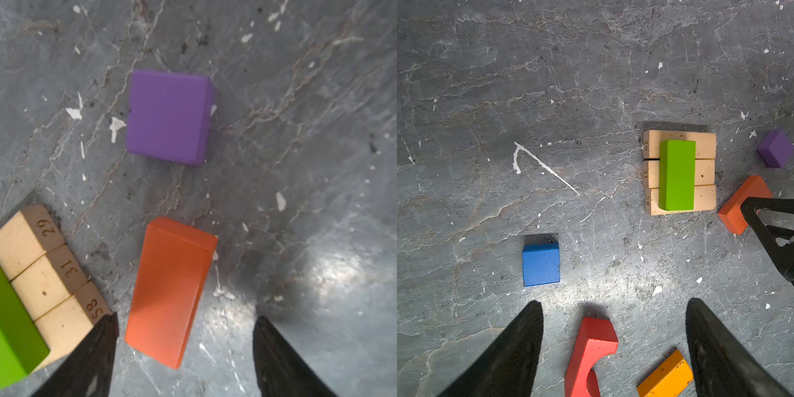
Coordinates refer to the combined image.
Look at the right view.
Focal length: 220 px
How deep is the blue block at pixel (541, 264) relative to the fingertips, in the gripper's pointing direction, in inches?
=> 3 in
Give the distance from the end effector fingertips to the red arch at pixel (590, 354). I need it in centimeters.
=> 13 cm
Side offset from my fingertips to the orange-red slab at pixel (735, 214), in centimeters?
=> 13 cm to the right
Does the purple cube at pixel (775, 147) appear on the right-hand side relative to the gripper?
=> Yes
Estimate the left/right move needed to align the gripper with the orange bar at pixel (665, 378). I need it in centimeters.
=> 5 cm to the right
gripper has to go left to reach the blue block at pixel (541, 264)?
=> Yes
